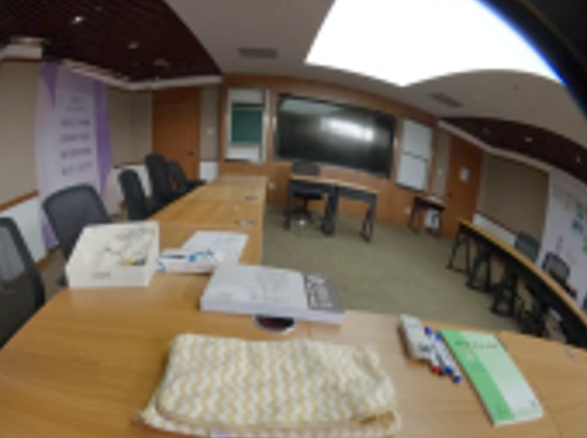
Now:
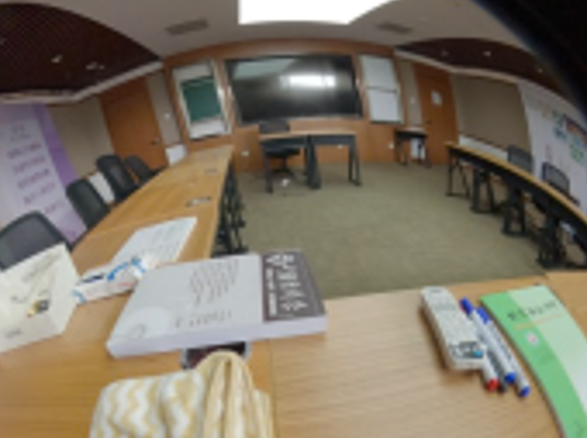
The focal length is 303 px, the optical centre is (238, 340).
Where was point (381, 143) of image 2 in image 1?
[399, 206]
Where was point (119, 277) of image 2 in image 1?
[199, 261]
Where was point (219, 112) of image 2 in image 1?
[259, 140]
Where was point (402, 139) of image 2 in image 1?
[420, 207]
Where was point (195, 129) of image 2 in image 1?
[232, 150]
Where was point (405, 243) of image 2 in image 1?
[398, 301]
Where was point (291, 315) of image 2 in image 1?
[324, 309]
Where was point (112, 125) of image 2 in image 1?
[157, 125]
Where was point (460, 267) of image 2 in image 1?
hidden
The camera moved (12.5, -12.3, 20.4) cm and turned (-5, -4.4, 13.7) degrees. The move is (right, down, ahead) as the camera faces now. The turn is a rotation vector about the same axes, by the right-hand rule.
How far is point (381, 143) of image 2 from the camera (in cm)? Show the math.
In image 1: (399, 206)
Lens distortion: too large to triangulate
Depth by eye ≈ 421.4 cm
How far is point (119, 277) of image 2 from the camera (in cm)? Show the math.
In image 1: (199, 261)
Lens distortion: too large to triangulate
Depth by eye ≈ 51.8 cm
